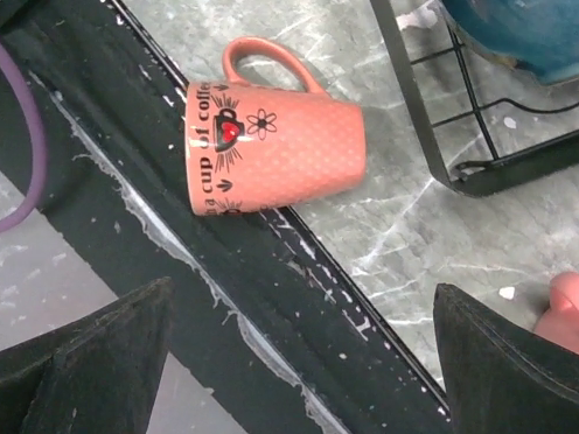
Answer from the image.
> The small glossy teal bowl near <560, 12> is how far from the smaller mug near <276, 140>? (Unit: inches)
5.1 in
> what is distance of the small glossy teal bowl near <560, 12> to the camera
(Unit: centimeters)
Roughly 18.3 cm.
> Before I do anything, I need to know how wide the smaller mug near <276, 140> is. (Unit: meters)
Just about 0.089 m.
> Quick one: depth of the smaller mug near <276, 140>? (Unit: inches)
Somewhere near 9.6 in.
